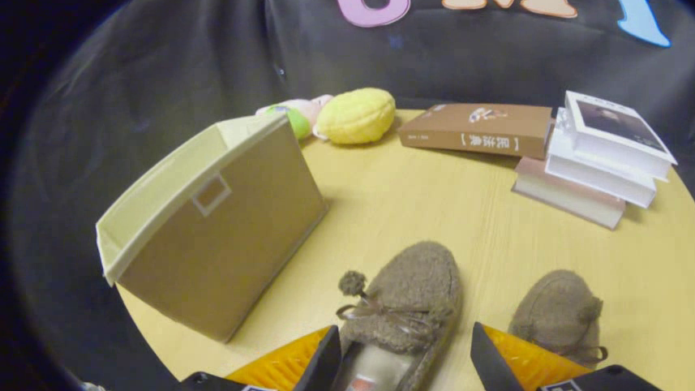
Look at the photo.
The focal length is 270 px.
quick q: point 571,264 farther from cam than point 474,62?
Nope

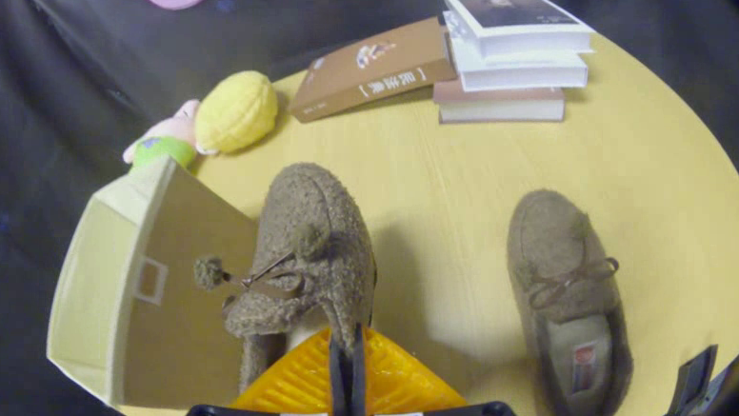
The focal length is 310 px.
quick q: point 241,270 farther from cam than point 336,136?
Nope

